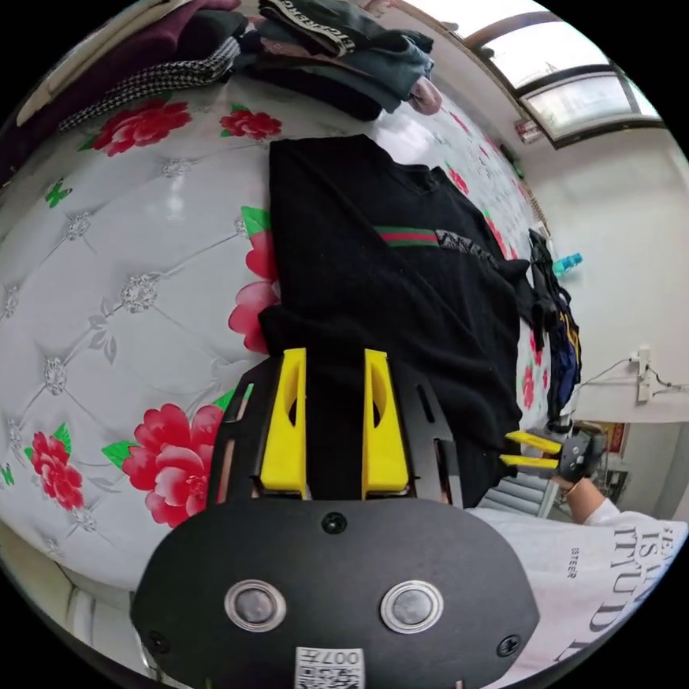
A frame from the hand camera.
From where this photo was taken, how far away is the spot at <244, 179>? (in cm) 15.7 centimeters
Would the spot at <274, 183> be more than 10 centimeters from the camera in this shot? yes
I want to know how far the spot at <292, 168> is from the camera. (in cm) 16.3 centimeters
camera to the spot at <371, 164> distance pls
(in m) 0.218 meters
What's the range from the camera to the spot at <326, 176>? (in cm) 17.6 centimeters
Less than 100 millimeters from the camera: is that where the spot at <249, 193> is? no
